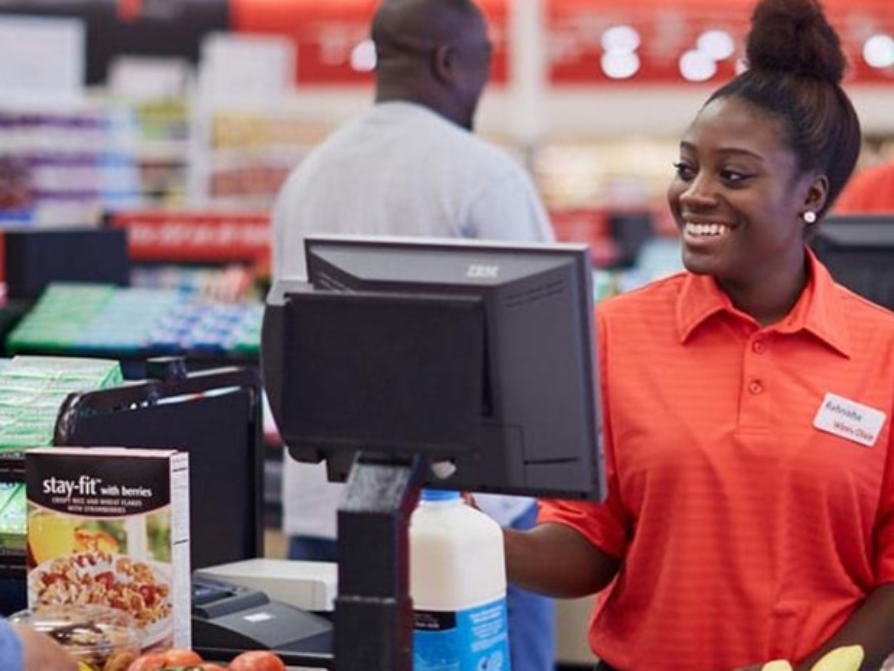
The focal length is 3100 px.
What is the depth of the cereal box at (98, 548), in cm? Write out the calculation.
Opposite edges: (141, 449), (141, 649)
True size: about 26.5 cm
Size in pixels = 649 - 449 = 200 px
Depth = focal length * true size / size in pixels = 3100 * 26.5 / 200 = 410.8 cm
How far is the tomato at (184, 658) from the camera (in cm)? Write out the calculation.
Opposite edges: (162, 661), (202, 661)
True size: about 5.0 cm
Size in pixels = 202 - 162 = 40 px
Depth = focal length * true size / size in pixels = 3100 * 5.0 / 40 = 387.5 cm
